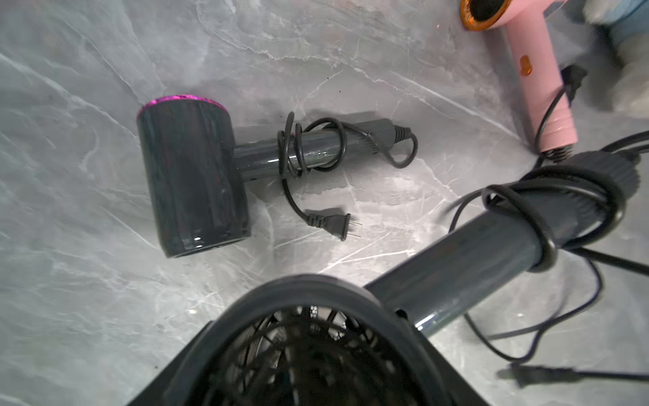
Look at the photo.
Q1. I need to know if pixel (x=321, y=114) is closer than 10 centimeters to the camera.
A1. no

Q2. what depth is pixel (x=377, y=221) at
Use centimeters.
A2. 25.3 centimeters

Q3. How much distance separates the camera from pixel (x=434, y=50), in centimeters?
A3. 30.2 centimeters

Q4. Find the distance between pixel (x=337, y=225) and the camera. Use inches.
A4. 9.2 inches

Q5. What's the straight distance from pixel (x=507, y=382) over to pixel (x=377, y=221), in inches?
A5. 8.4 inches

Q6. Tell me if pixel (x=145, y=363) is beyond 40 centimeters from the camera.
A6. no

